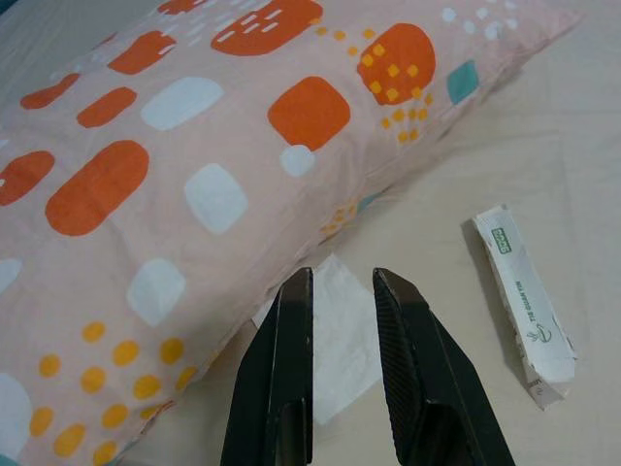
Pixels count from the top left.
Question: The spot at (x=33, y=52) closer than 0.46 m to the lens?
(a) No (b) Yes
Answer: (a)

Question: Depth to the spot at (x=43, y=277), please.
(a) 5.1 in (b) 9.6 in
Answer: (b)

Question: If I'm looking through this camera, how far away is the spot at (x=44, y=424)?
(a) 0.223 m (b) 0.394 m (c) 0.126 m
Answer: (a)

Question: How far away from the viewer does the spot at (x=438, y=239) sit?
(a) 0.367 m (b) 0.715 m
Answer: (a)

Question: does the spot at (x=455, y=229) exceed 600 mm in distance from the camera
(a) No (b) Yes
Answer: (a)

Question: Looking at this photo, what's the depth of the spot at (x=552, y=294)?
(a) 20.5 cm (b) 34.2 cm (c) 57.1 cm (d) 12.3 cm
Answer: (b)

